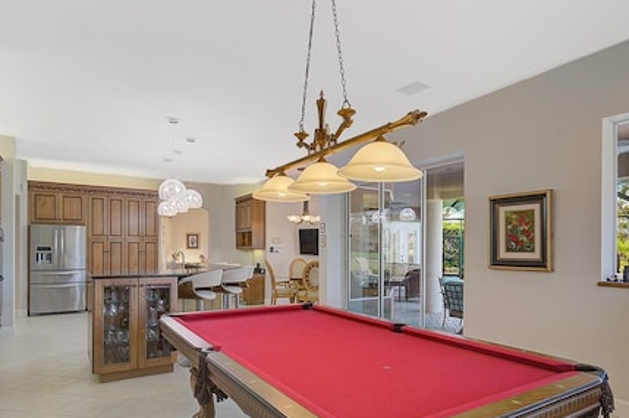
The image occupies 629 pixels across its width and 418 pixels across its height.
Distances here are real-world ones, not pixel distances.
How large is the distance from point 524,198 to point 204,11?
9.97ft

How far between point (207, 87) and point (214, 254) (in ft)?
20.3

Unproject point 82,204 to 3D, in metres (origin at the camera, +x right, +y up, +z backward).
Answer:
(-4.52, 0.04, -8.09)

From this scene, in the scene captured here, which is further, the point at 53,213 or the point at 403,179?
the point at 53,213

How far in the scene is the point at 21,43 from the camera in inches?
131

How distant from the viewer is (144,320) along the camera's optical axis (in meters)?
4.07

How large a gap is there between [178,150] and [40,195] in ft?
10.6

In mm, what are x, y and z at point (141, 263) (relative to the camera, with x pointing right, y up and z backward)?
(-3626, -1187, -8537)

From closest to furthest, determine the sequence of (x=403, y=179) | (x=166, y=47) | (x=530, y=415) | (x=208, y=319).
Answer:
(x=530, y=415)
(x=403, y=179)
(x=208, y=319)
(x=166, y=47)

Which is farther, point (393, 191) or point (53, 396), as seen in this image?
point (393, 191)

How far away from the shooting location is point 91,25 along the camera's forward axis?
3.05 metres

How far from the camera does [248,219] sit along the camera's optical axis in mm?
9112

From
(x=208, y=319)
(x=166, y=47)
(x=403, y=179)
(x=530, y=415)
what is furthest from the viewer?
(x=166, y=47)

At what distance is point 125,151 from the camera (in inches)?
269

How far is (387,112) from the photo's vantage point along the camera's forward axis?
16.1 feet

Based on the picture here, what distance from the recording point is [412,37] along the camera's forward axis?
3.15 metres

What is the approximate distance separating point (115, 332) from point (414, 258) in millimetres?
4628

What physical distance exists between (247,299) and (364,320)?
251 inches

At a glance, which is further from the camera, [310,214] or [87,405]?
[310,214]

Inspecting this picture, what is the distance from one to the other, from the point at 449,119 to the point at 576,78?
1.39m

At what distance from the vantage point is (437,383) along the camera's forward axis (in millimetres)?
1524

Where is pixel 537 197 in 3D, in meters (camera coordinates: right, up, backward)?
(2.00, 0.09, -3.58)

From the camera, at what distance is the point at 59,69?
378 cm
